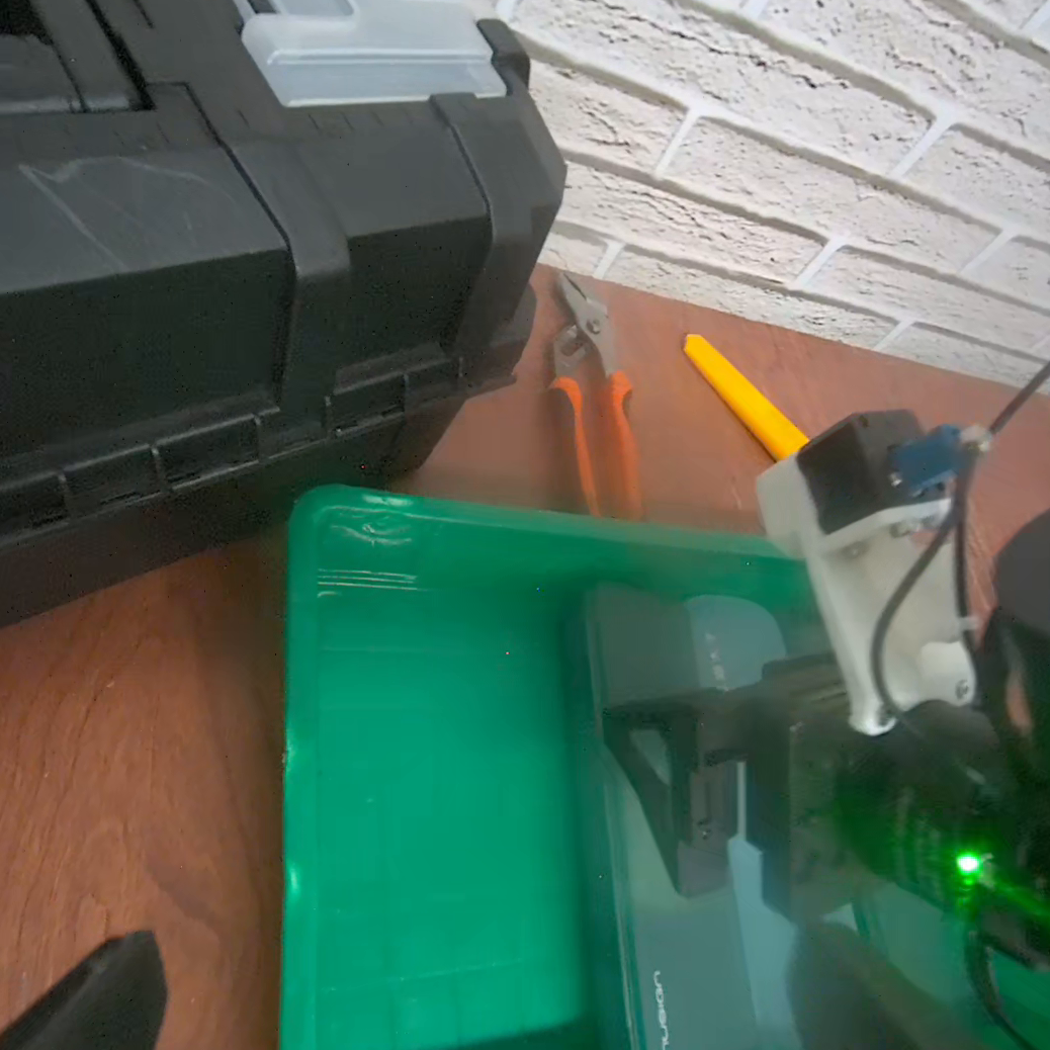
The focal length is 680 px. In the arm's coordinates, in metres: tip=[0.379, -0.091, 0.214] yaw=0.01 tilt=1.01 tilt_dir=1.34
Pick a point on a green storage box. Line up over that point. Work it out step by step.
Green storage box: at (440, 1048)
Spot straight below the gripper: (321, 955)
Gap right in the picture ≈ 0.058 m
Gap up in the picture ≈ -0.030 m
Picture right, in the arm's axes = (cos(yaw), sin(yaw)) = (cos(0.01), sin(0.01)) = (1.000, 0.010)
Picture up, in the arm's axes = (-sin(yaw), cos(yaw)) = (-0.010, 1.000)
Move = gap right · picture right + gap up · picture up = 0.058 · (1.000, 0.010) + (-0.030) · (-0.010, 1.000) = (0.058, -0.029) m
Goal = tip + move = (0.379, -0.091) + (0.058, -0.029) = (0.437, -0.120) m
Distance to move = √(0.058² + (-0.029)²) = 0.065 m
Lined up to begin with (within 0.02 m)? 0.065 ≥ 0.02, so no
